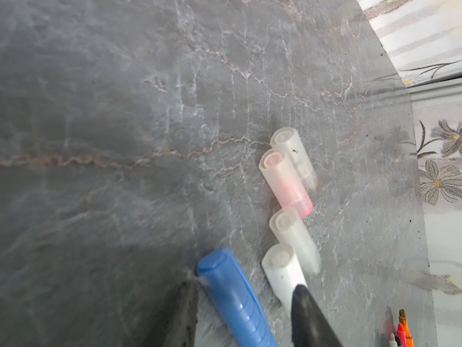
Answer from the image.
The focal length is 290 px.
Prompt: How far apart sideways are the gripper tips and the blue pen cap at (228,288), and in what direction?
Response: 3 millimeters to the left

